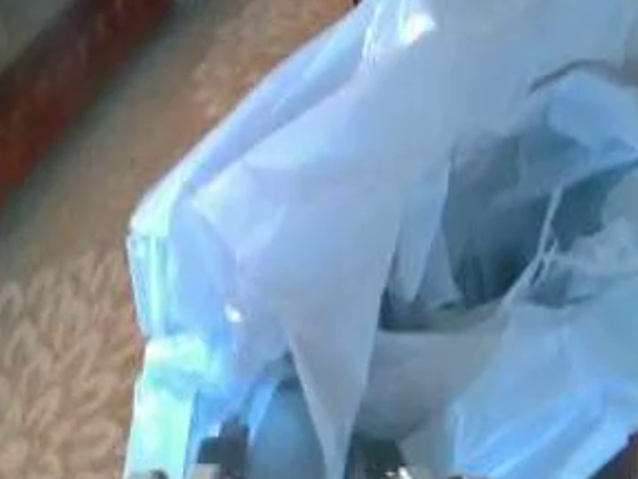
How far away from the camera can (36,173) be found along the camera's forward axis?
975 millimetres

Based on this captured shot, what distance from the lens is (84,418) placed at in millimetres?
666

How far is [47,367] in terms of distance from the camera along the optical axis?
28.53 inches

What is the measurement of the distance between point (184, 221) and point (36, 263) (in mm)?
687

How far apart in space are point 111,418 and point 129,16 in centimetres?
46.0

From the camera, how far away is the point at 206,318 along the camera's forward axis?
0.740 ft

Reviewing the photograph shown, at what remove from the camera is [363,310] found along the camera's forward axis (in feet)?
0.709

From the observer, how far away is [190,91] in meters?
1.006

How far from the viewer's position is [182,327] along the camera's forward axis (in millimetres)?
234

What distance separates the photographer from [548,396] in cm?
24.2

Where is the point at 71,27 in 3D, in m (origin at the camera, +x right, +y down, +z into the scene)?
(-0.308, -0.198, 0.871)

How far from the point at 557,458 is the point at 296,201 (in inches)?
4.21

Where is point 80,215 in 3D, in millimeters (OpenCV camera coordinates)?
(-301, -23, 885)

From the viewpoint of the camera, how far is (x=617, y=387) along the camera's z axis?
0.815 ft

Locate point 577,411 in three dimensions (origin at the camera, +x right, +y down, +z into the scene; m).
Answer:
(0.085, 0.043, 0.246)
